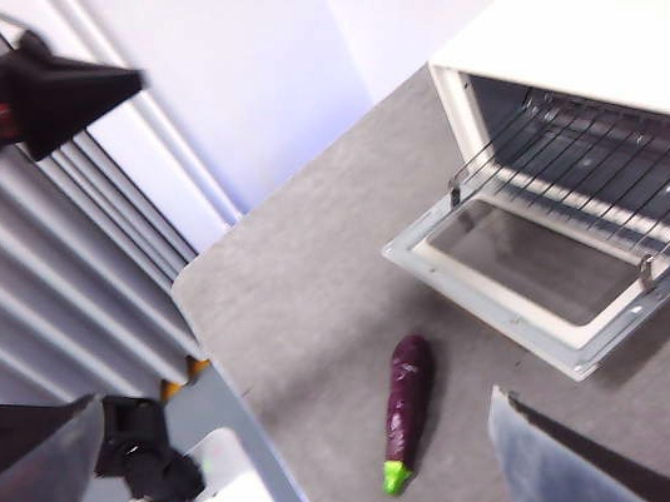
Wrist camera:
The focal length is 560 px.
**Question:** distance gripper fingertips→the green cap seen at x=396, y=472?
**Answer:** 0.432 metres

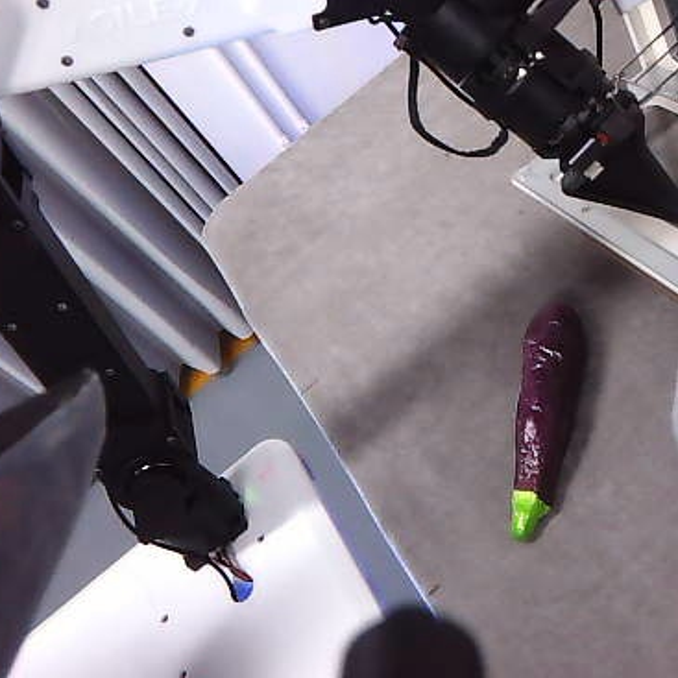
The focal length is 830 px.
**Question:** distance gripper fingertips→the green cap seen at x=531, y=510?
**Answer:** 0.438 metres

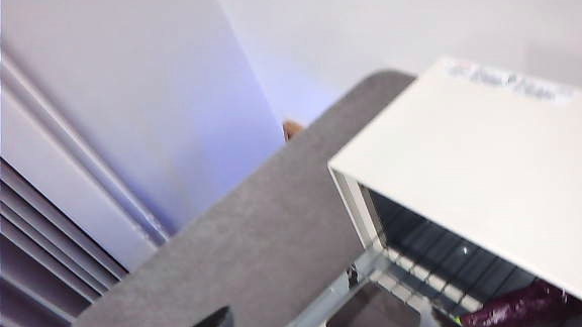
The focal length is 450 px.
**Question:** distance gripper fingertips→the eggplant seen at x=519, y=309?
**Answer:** 0.340 metres

